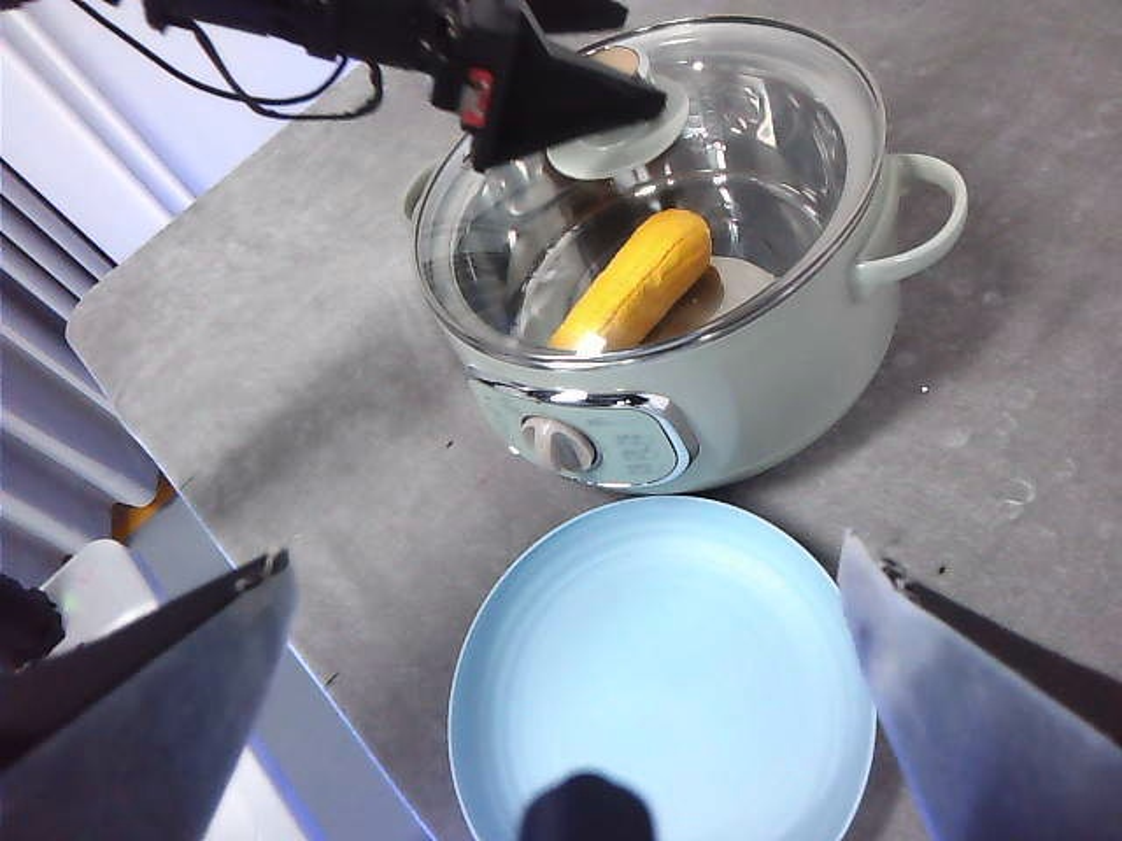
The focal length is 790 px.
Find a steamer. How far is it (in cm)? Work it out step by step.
Pixel: (788, 386)
Edge pixels: (482, 408), (883, 104)
Apparent span = sqrt((883 - 482)**2 + (408 - 104)**2) = 503 px
True span ~ 23.5 cm
Depth = focal length * true span / apparent span = 790 * 23.5 / 503 = 36.9 cm
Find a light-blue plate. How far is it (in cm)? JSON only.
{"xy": [658, 666], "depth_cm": 39.2}
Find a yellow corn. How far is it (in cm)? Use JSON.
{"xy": [637, 281], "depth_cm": 42.9}
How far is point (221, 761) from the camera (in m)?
0.107
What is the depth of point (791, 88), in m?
0.405
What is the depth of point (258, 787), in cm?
44.4
